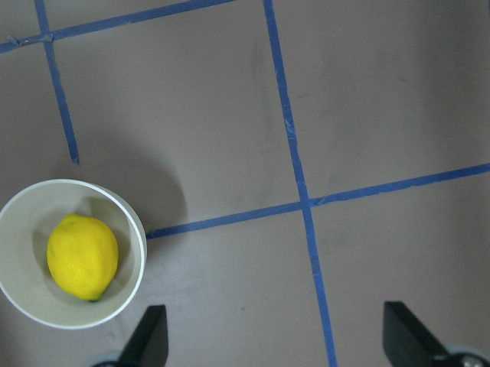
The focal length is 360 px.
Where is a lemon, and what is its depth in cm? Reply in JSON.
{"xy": [83, 256], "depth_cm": 35.7}
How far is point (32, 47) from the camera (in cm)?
38.8
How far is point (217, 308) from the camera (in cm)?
42.3
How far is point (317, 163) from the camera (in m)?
0.401
